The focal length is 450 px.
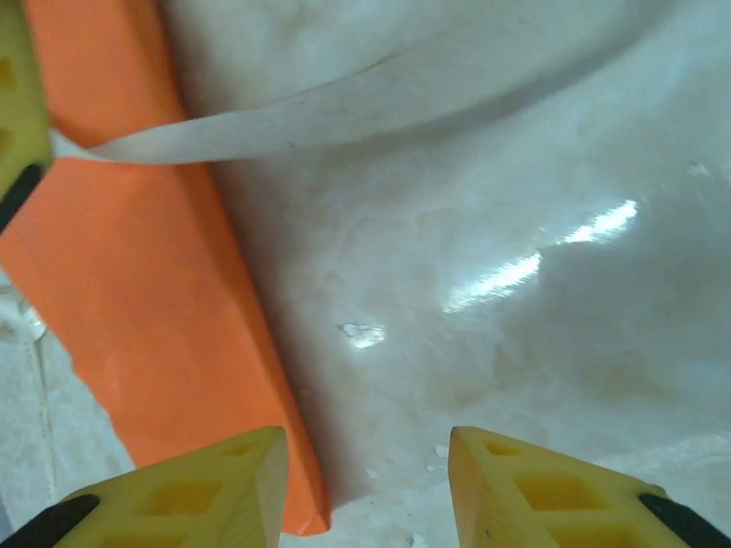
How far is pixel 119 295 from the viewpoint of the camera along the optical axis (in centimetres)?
28.1

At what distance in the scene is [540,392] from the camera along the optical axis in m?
0.180

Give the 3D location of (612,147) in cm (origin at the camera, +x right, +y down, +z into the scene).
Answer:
(8.5, -4.5, 15.3)

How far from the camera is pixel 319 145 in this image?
219 mm

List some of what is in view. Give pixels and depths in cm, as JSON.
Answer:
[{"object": "ribbon", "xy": [344, 103], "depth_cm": 20.8}]

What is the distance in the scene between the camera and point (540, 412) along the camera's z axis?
0.181 meters

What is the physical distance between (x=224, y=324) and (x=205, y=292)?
20 mm

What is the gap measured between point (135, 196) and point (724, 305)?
0.271 metres

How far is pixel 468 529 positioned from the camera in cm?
8.2

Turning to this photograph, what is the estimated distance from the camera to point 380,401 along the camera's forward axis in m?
0.224

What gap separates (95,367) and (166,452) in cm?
8.6

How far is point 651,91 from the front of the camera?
0.473 ft

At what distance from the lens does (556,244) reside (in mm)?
168

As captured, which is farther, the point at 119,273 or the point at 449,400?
the point at 119,273

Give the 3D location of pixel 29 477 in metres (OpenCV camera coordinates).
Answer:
(-0.398, 0.235, 0.525)

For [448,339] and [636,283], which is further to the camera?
[448,339]

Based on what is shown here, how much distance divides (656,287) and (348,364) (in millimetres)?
140

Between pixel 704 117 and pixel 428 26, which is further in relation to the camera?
pixel 428 26
